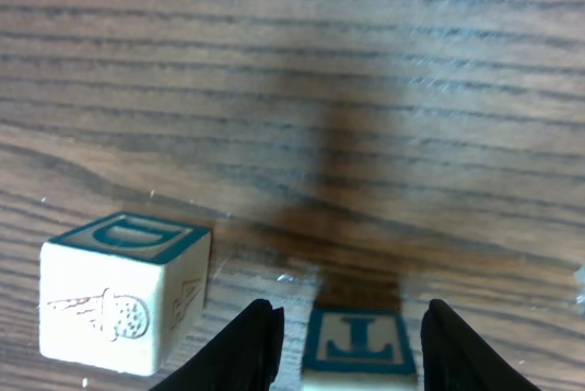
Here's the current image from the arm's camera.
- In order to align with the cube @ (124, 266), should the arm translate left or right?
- Left
